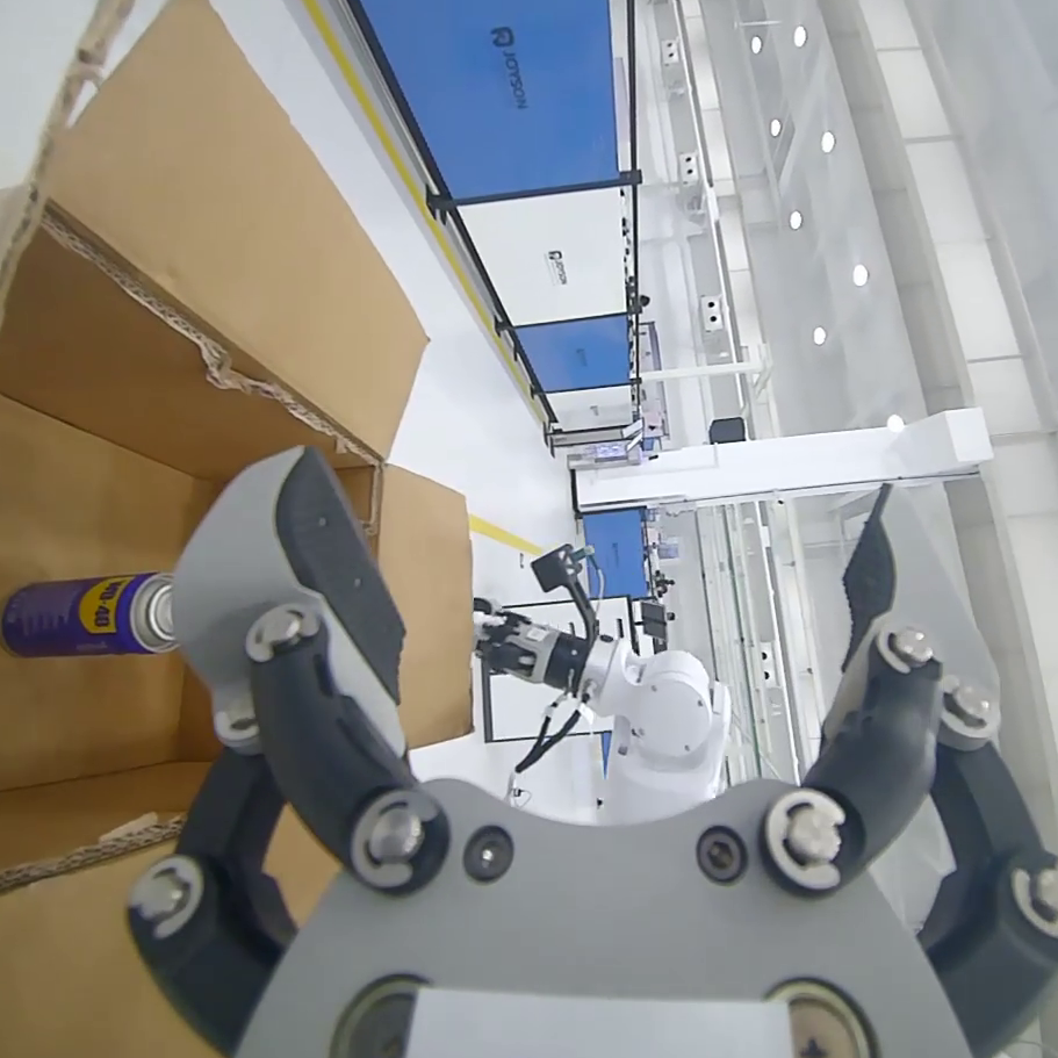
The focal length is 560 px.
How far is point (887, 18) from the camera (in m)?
6.361
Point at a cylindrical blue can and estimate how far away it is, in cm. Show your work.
Pixel: (86, 614)
Edges: (81, 579), (88, 656)
Size in the image = √((88 − 81)² + (656 − 579)²) = 77 px
True size ≈ 4.2 cm
Distance from the camera = focal length × true size / size in the image = 560 × 4.2 / 77 = 30.5 cm
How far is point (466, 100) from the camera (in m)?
2.439
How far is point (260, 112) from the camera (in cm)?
27.3
